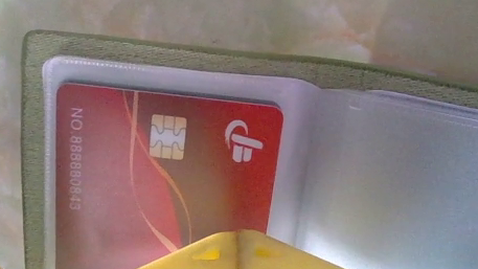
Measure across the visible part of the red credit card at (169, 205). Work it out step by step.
Actual size: about 5.6 cm
Opposite edges: (55, 203), (269, 208)
Size in pixels = sqrt((269 - 55)^2 + (208 - 203)^2) = 214 px
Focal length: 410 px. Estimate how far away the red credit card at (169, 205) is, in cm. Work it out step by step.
Depth = focal length * actual size / size in pixels = 410 * 5.6 / 214 = 10.7 cm
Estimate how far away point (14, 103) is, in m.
0.187
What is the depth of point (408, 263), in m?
0.097
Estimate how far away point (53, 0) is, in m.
0.162
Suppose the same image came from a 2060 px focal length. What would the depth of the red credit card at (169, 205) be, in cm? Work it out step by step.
Depth = focal length * actual size / size in pixels = 2060 * 5.6 / 214 = 53.9 cm
